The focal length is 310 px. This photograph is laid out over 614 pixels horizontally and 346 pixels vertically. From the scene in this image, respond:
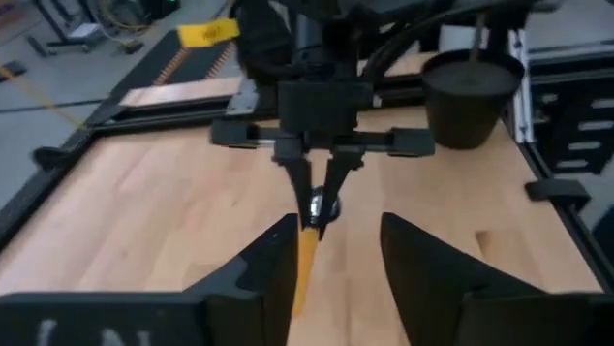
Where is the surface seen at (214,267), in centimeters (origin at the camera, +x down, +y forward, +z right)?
(11.1, 36.4, -10.8)

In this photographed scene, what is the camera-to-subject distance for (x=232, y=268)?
0.220ft

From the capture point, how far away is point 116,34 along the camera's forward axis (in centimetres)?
373.6

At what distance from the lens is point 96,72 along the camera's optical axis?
314.7 centimetres

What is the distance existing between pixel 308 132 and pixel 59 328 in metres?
0.216

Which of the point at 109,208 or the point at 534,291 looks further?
the point at 109,208

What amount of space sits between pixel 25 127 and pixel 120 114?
2.783 meters

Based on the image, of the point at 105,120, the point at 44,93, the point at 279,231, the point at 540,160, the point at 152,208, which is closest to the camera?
the point at 279,231

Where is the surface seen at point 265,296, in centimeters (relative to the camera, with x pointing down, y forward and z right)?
(2.4, 6.1, -0.8)

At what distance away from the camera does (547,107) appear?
48.8 cm

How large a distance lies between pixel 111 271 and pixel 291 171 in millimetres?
291

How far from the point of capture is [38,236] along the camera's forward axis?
454 millimetres

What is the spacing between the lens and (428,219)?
35.7cm

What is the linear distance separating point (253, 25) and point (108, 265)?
0.375 m

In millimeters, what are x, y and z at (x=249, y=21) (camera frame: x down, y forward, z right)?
(-214, 444, -81)

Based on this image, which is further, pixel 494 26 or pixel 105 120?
pixel 105 120

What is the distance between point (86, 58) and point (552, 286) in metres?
4.381

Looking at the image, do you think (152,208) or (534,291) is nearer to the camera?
(534,291)

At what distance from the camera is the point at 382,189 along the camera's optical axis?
400mm

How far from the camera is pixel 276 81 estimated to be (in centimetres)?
52.5

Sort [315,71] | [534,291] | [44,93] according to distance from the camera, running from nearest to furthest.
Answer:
[534,291] → [315,71] → [44,93]

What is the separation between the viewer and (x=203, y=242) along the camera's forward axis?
1.286 ft

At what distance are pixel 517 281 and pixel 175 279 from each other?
14.66 inches
